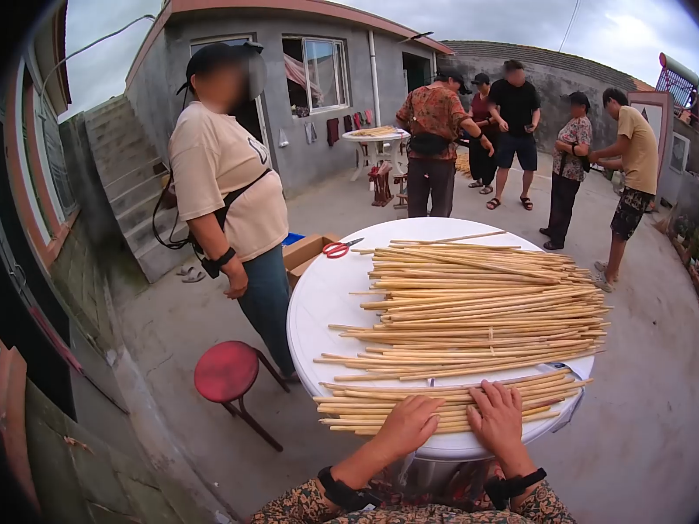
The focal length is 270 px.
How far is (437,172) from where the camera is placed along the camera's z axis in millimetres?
1720

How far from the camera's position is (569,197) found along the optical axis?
1.768 metres

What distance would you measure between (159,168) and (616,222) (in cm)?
434.6

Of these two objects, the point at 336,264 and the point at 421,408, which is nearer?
the point at 421,408

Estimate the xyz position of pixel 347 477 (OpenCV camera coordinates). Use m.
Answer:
(-0.010, 0.310, 0.297)

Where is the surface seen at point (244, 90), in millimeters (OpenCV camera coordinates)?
(-1162, -1841, 2310)

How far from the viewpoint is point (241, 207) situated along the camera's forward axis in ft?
2.551

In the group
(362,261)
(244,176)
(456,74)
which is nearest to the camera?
(244,176)

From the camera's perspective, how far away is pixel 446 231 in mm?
964

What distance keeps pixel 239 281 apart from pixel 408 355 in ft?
1.866

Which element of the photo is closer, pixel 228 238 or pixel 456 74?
pixel 228 238

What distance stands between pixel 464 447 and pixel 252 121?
3.282 metres

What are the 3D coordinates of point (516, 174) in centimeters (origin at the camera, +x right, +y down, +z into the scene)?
(196.9, -107.3, 265.6)

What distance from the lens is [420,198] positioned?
197.5 cm

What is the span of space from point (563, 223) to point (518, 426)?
2384 mm

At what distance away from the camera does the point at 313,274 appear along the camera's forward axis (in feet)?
2.774

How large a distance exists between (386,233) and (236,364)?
0.729m

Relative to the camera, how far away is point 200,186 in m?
0.620

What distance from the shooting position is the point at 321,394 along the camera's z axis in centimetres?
49.7

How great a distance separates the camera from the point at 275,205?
84.7cm

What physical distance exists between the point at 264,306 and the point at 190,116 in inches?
28.03

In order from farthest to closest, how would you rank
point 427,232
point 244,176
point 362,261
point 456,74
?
point 456,74
point 427,232
point 362,261
point 244,176
